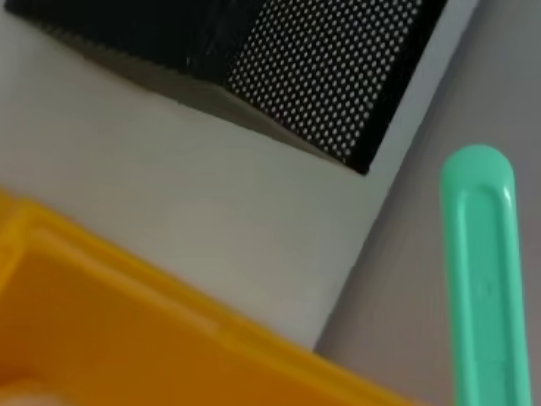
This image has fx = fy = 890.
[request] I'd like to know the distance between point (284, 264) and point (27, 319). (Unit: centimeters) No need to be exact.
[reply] 15 centimeters.
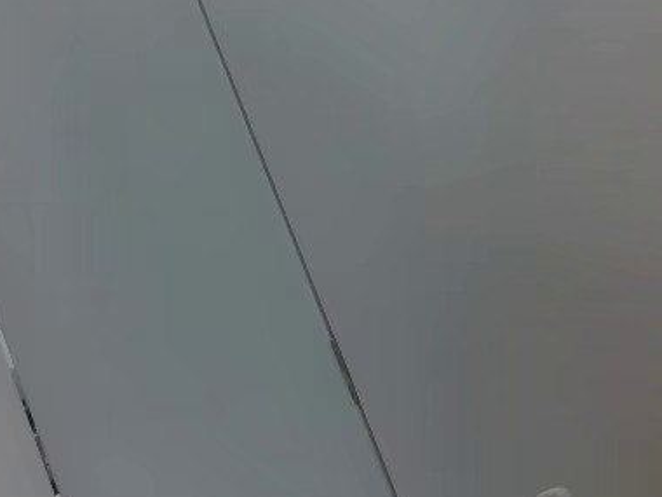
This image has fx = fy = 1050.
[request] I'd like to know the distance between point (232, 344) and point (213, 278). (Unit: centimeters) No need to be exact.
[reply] 5 centimeters.
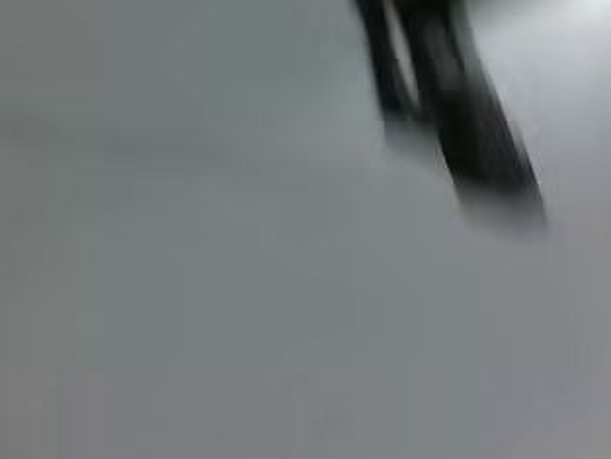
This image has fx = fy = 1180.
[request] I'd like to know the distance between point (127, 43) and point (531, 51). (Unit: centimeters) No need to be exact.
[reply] 43 centimeters.
